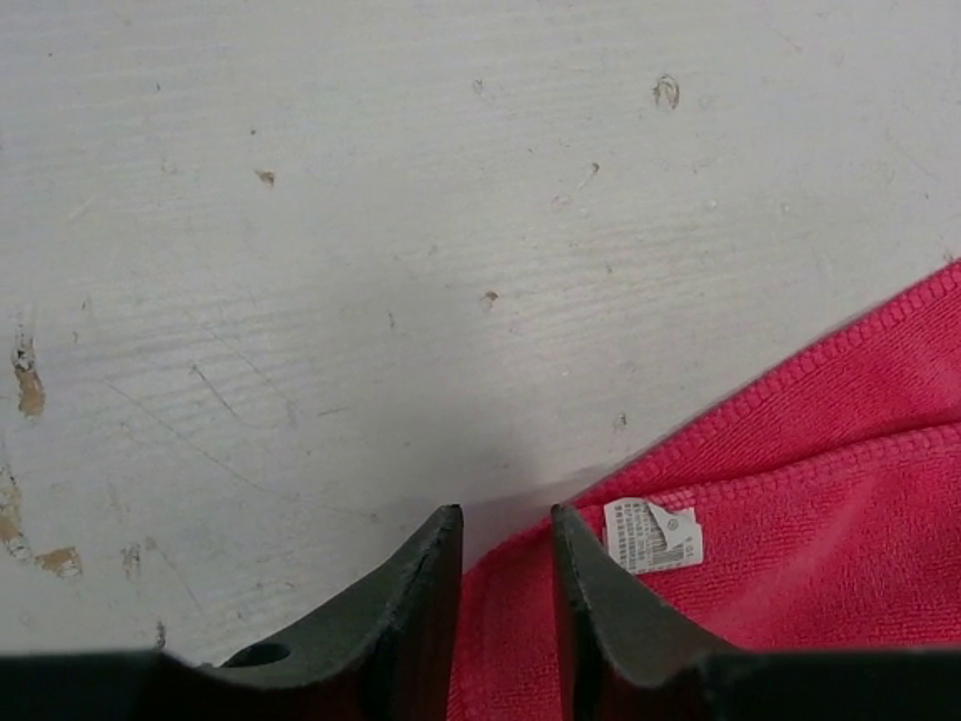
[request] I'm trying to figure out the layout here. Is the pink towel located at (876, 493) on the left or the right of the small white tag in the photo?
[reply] right
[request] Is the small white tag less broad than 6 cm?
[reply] yes
